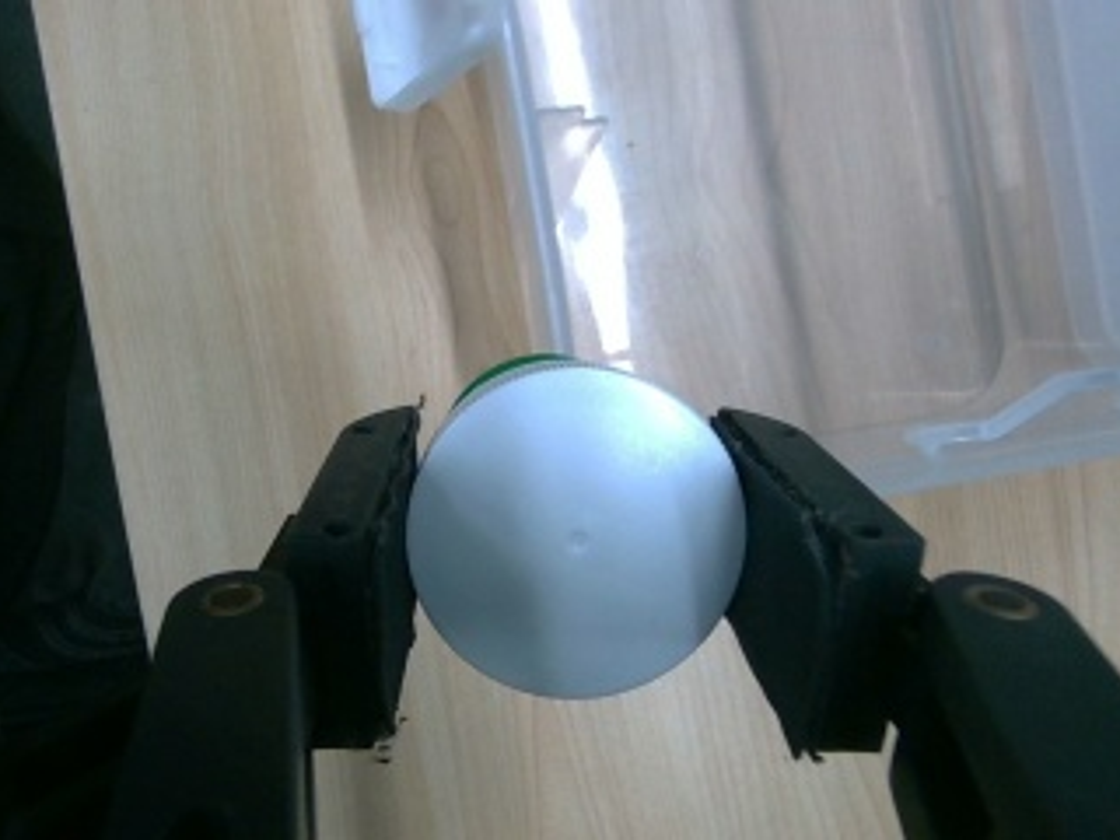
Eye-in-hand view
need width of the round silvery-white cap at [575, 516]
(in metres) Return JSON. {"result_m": 0.038}
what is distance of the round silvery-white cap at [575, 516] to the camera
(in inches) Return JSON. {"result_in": 3.4}
